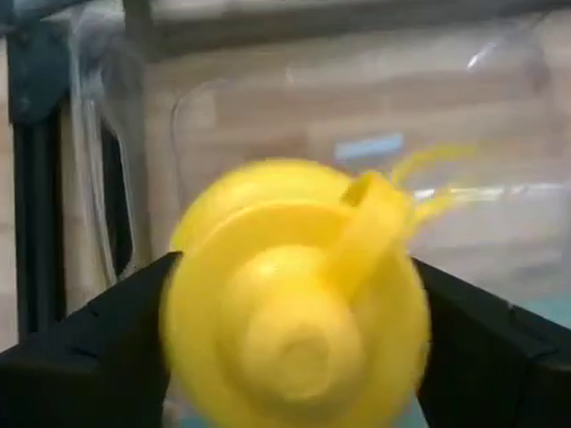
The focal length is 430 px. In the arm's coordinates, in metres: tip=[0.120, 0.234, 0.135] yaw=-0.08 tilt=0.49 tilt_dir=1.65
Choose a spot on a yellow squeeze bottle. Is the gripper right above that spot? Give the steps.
Yellow squeeze bottle: pixel (294, 322)
Where the gripper would land: (286, 267)
Error right in the picture ~ 0.002 m
Error up in the picture ~ -0.009 m
Picture right, in the arm's axes = (cos(yaw), sin(yaw)) = (cos(-0.08), sin(-0.08)) = (0.997, -0.080)
Picture up, in the arm's axes = (-sin(yaw), cos(yaw)) = (0.080, 0.997)
Move = error right * picture right + error up * picture up = 0.002 * (0.997, -0.080) + (-0.009) * (0.080, 0.997) = (0.001, -0.009) m
New position = tip + move = (0.120, 0.234) + (0.001, -0.009) = (0.121, 0.225) m
Length of the move = sqrt(0.001**2 + (-0.009)**2) = 0.009 m
Lined up (within 0.02 m)? 0.009 < 0.02, so yes
